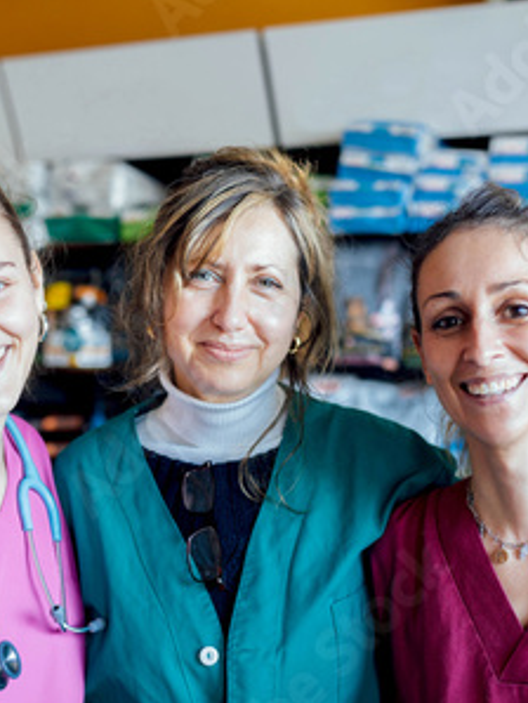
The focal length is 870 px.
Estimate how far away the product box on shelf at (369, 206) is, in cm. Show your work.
Opposite edges: (327, 203), (409, 203)
Physical size ≈ 29.0 cm
Size in pixels = 409 - 327 = 82 px
Depth = focal length × physical size / size in pixels = 870 × 29.0 / 82 = 307.7 cm
